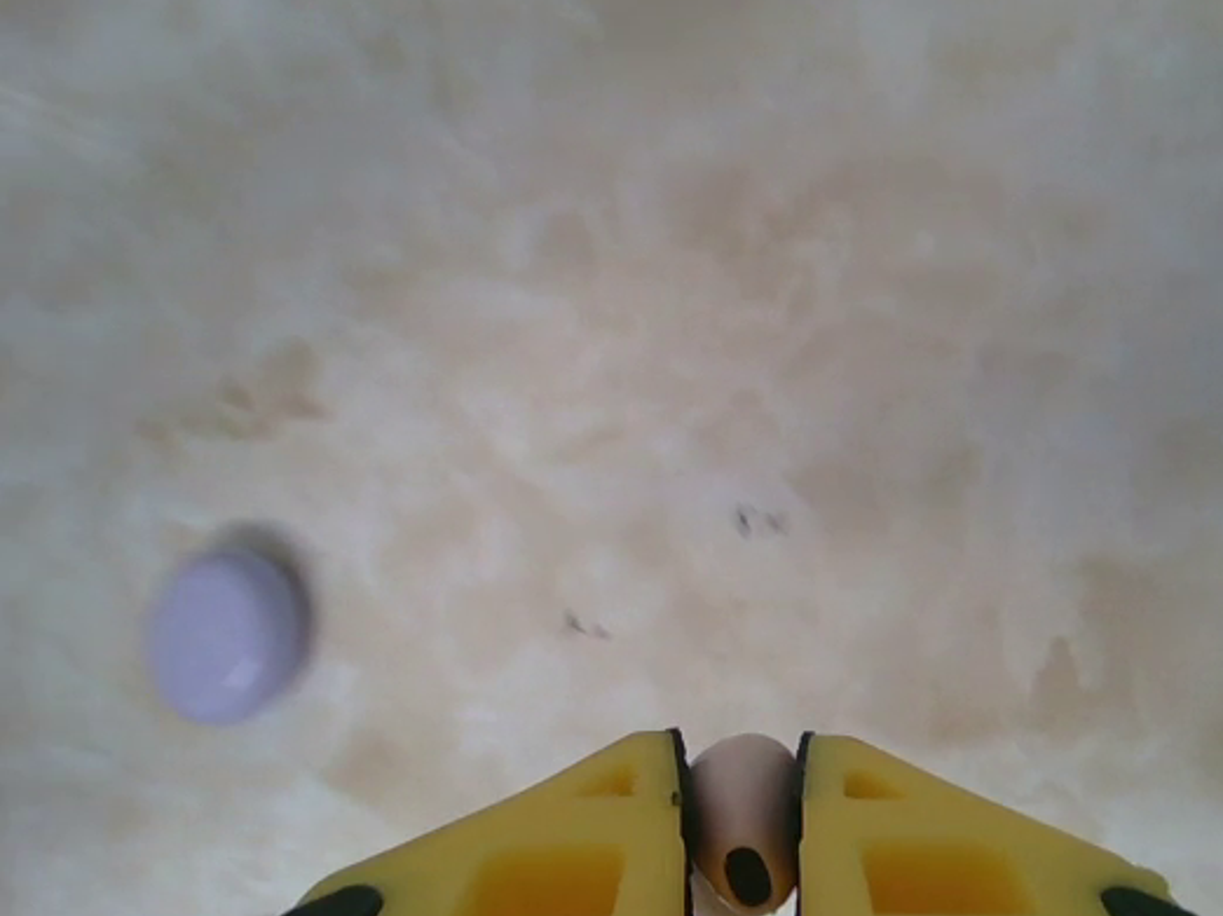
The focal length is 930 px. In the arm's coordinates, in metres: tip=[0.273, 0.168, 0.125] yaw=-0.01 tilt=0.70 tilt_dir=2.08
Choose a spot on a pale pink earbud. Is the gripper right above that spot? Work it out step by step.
Pale pink earbud: pixel (746, 818)
Spot straight below the gripper: (747, 789)
Gap right in the picture ~ 0.004 m
Gap up in the picture ~ 0.000 m
Picture right, in the arm's axes = (cos(yaw), sin(yaw)) = (cos(-0.01), sin(-0.01)) = (1.000, -0.010)
Picture up, in the arm's axes = (-sin(yaw), cos(yaw)) = (0.010, 1.000)
Move = gap right * picture right + gap up * picture up = 0.004 * (1.000, -0.010) + 0.000 * (0.010, 1.000) = (0.004, 0.000) m
Goal = tip + move = (0.273, 0.168) + (0.004, 0.000) = (0.277, 0.168) m
Length of the move = sqrt(0.004**2 + 0.000**2) = 0.004 m
Lined up (within 0.02 m)? 0.004 < 0.02, so yes
